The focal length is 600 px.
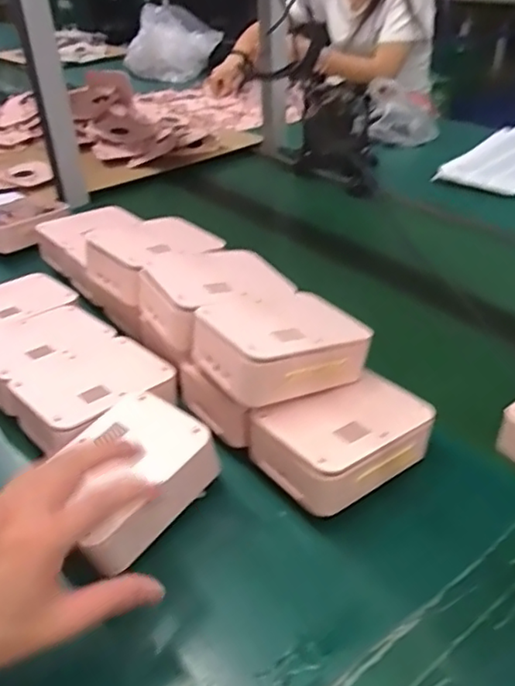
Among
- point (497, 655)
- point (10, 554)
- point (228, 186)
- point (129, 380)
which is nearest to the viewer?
point (10, 554)

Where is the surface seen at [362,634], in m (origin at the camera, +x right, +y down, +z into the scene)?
(0.069, 0.192, 0.392)

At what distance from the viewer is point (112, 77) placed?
139.9cm

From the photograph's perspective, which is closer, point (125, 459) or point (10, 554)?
point (10, 554)

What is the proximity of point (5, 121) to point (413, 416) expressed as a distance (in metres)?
1.261

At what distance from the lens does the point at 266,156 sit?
1220mm

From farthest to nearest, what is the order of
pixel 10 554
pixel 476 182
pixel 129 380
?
pixel 476 182, pixel 129 380, pixel 10 554

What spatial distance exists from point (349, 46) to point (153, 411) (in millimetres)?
1399

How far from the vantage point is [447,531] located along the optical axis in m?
0.452

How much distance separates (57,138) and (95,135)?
31.5 centimetres

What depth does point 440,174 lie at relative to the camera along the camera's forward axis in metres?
1.025

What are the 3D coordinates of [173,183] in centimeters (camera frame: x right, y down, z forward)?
(-15.5, -29.4, 111.2)

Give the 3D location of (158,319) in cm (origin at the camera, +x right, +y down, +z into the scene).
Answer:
(-9.1, -2.2, 55.1)

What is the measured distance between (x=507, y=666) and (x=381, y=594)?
8.6 cm

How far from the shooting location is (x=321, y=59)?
1.485m

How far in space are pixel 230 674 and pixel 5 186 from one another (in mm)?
974

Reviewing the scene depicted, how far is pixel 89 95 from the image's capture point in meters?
1.385

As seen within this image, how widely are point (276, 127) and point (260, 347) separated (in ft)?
2.903

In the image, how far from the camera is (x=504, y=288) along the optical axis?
0.860m

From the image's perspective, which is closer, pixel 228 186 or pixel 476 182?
pixel 476 182

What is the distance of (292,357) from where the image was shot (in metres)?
0.461

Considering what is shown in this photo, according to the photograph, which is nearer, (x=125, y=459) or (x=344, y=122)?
(x=125, y=459)

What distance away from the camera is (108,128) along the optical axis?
1.269m
